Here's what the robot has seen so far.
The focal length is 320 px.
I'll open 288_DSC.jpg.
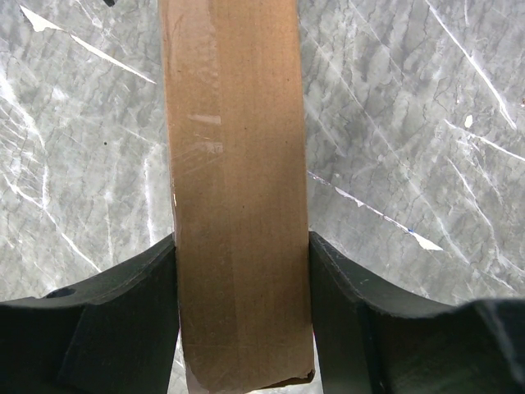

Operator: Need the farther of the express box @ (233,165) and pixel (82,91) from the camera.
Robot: pixel (82,91)
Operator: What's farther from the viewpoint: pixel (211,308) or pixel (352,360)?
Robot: pixel (211,308)
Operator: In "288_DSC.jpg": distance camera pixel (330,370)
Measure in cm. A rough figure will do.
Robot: 9
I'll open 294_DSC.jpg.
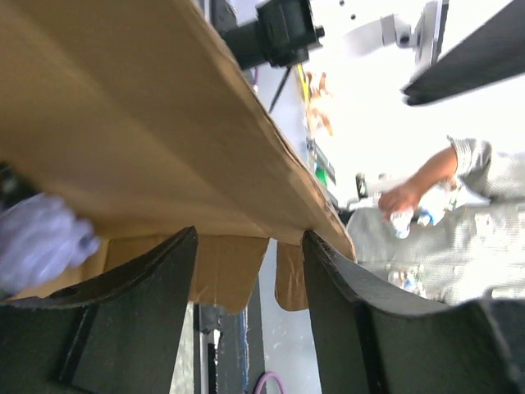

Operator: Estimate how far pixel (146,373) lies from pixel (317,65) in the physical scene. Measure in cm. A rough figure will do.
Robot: 111
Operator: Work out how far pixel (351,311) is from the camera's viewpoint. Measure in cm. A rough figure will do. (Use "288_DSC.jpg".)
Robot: 7
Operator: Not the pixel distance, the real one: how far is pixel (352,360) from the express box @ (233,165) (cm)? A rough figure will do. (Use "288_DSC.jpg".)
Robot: 8
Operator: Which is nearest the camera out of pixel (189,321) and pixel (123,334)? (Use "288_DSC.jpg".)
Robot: pixel (123,334)
